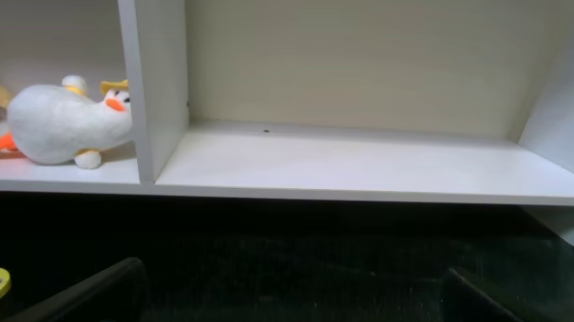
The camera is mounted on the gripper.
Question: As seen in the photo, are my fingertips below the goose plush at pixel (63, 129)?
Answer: Yes.

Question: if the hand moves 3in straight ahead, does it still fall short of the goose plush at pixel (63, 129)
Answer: Yes

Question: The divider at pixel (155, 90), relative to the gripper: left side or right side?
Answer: Left!

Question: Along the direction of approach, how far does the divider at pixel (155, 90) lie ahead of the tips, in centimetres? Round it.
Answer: 23cm in the pointing direction.

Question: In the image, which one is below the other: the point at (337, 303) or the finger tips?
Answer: The point at (337, 303) appears below the finger tips in the image.

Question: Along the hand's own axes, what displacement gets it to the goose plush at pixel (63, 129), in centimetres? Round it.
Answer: It's 22cm left, 3cm down and 19cm forward in the gripper's frame.

